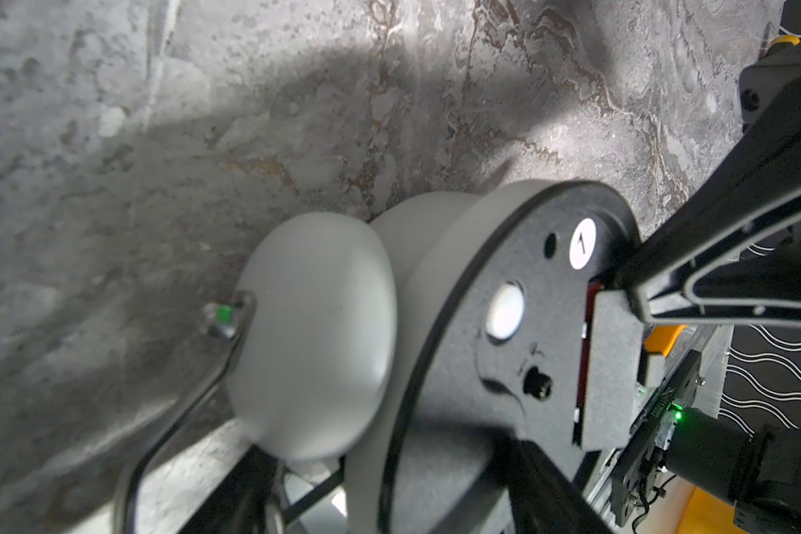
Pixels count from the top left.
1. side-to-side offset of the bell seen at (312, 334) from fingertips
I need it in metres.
Probably 0.015 m to the left.
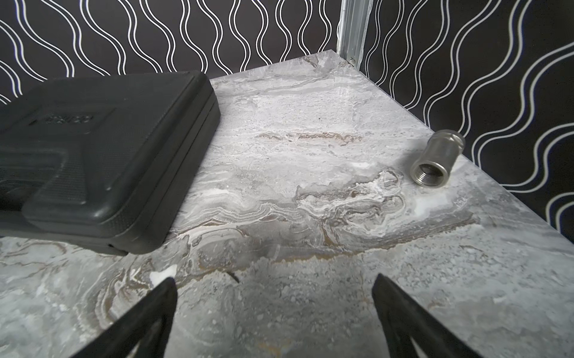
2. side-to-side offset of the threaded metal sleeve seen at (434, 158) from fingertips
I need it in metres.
Probably 0.127 m to the right.
